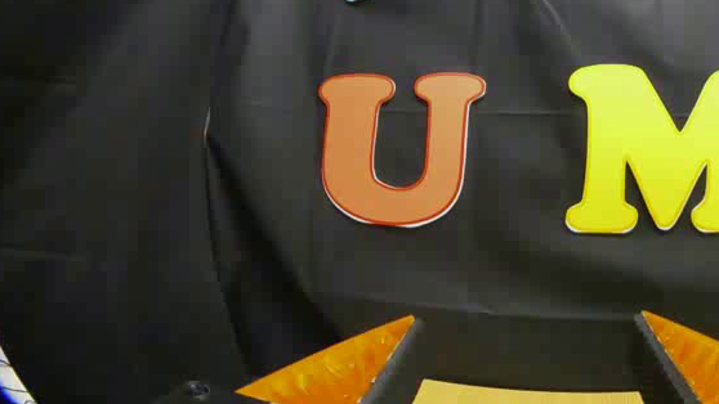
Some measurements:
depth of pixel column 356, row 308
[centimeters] approximately 72.0 centimeters
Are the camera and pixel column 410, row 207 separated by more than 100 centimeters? no
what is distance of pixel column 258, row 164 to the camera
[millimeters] approximately 766 millimeters
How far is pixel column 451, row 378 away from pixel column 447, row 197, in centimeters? approximately 36.3 centimeters
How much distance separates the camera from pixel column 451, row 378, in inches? approximately 25.8 inches
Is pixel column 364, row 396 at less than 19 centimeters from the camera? yes
